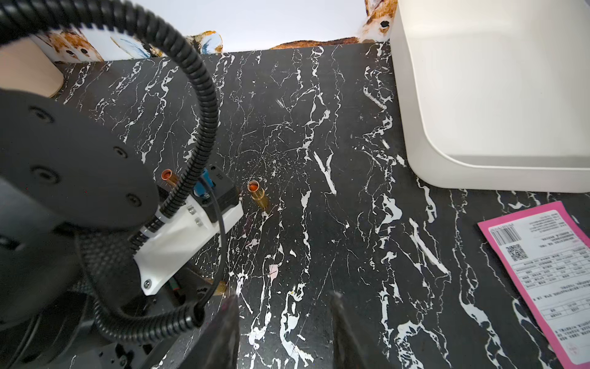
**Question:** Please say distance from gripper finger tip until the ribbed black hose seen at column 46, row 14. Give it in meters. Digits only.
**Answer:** 0.122

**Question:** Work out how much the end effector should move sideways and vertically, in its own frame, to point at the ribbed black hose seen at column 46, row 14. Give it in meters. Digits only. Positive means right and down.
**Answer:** (-0.066, -0.102)

